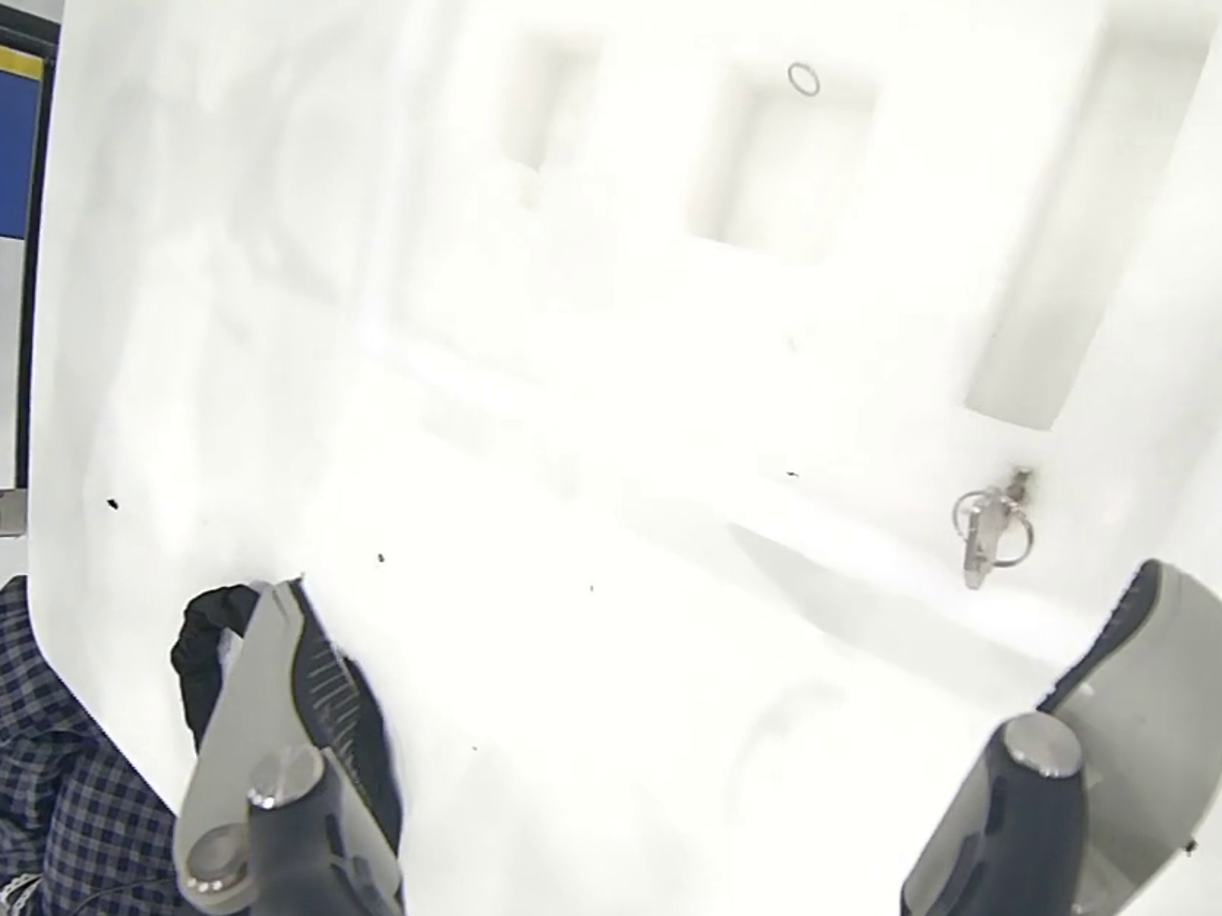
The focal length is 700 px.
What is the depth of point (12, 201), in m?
1.616
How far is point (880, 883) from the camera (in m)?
0.244
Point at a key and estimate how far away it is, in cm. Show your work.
Location: (990, 523)
Edges: (956, 530), (1032, 528)
Size in the image = √((1032 - 956)² + (530 - 528)²) = 76 px
Physical size ≈ 1.8 cm
Depth = focal length × physical size / size in the image = 700 × 1.8 / 76 = 16.6 cm
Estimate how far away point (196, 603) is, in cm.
41.0
